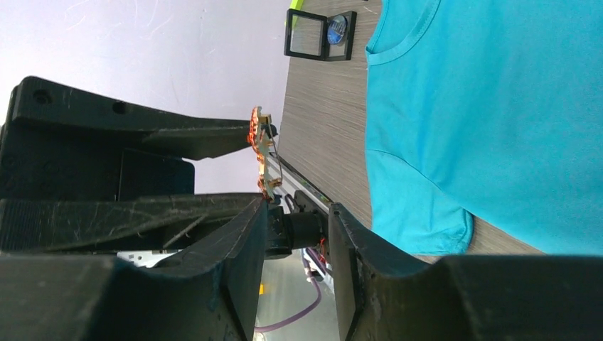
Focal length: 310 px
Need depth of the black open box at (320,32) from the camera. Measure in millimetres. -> 513 millimetres
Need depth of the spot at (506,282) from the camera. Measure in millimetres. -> 33 millimetres
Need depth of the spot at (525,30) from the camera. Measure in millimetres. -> 252 millimetres
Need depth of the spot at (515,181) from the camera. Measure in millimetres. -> 258 millimetres
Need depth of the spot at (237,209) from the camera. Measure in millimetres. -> 158 millimetres
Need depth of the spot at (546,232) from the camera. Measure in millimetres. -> 233 millimetres
